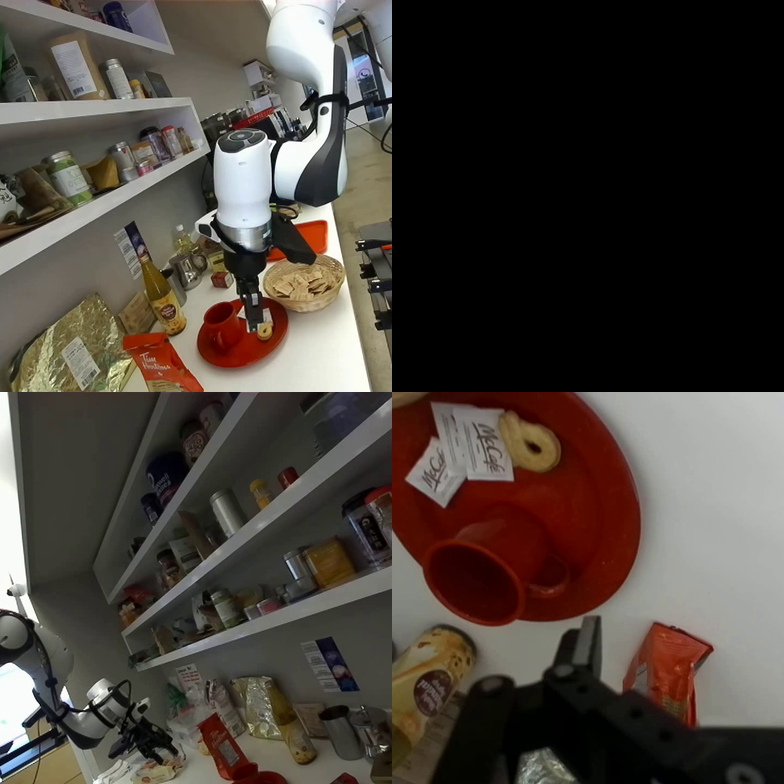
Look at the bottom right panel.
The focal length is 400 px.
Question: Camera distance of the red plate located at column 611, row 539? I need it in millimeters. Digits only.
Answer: 387

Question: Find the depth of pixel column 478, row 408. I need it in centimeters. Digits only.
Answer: 35.5

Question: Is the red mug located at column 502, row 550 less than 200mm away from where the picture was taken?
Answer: no

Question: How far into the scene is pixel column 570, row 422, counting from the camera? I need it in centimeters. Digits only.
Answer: 33.3

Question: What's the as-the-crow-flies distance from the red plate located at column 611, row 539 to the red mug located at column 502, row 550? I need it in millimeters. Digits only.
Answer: 103

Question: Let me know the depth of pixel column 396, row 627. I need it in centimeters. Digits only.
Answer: 60.2

